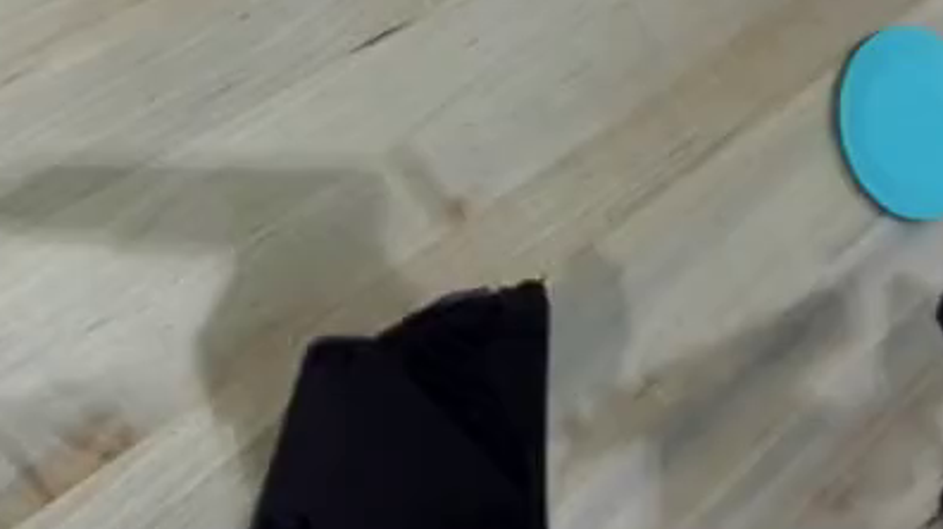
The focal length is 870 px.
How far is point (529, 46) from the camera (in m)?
0.419
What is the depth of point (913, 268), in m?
0.510
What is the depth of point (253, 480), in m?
0.355
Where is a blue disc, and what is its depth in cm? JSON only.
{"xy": [913, 98], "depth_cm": 51.3}
